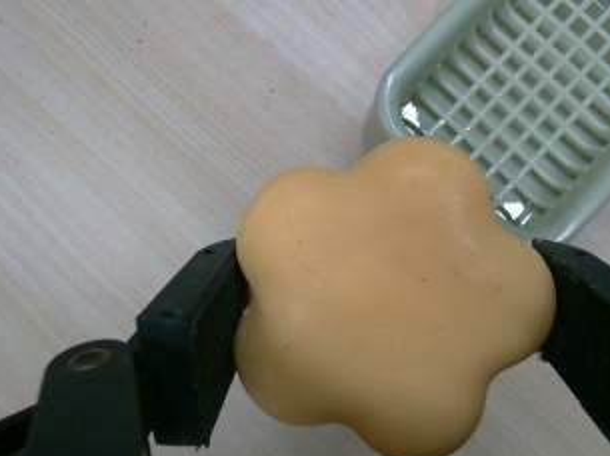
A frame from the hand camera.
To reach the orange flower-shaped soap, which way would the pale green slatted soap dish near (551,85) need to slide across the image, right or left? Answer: Left.
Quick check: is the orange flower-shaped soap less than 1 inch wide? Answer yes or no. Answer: No.
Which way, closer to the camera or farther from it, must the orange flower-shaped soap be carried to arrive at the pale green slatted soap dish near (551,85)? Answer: Farther.
